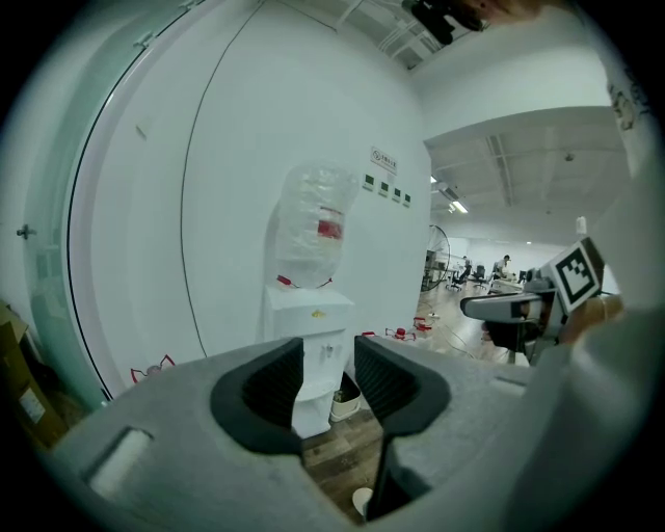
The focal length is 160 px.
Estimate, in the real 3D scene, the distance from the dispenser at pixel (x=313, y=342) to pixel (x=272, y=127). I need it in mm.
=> 941
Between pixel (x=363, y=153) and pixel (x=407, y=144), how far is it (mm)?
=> 564
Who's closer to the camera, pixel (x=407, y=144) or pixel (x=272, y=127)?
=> pixel (x=272, y=127)
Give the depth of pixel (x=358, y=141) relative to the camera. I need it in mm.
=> 802
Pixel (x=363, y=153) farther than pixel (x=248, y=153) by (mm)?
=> 288
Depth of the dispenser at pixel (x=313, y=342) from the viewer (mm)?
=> 539
